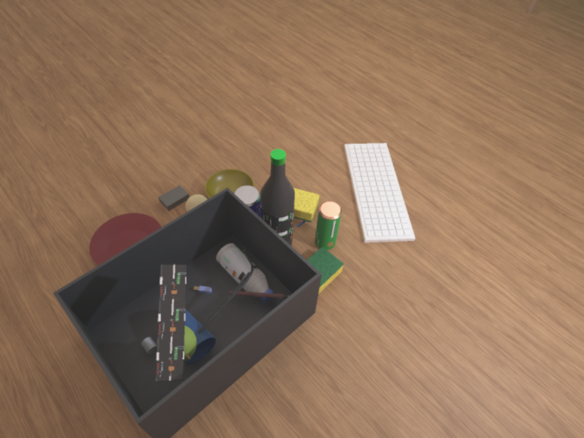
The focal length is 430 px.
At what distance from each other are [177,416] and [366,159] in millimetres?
834

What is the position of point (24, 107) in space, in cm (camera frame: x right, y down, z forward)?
(-85.9, -35.8, 136.6)

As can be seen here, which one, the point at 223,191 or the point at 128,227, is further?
the point at 128,227

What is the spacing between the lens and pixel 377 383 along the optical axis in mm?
867

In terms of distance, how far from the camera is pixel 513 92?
1.509 metres

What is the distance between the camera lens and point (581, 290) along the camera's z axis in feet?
3.342

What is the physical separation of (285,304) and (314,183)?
49.8cm

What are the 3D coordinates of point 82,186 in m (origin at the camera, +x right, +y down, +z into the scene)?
(-0.576, -0.089, 1.168)

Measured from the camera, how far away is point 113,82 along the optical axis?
1.466 meters

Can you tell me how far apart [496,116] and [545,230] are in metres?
0.474

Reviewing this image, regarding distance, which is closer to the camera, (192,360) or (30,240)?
(192,360)

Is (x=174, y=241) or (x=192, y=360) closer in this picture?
(x=192, y=360)

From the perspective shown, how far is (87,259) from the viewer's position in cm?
102.5

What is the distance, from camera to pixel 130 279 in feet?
2.969

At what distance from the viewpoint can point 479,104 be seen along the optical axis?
146.0cm

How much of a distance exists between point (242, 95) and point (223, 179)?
40.5cm

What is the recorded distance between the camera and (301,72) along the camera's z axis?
1539 millimetres
